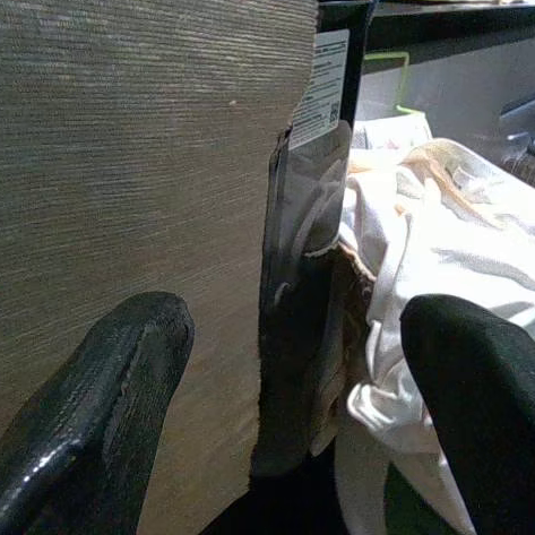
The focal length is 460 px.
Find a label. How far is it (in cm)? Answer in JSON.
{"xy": [316, 119], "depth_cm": 24.4}
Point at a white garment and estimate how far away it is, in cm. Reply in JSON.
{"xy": [489, 241], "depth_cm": 32.4}
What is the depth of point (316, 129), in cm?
24.9
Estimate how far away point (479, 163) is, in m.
0.355
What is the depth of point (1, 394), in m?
0.143
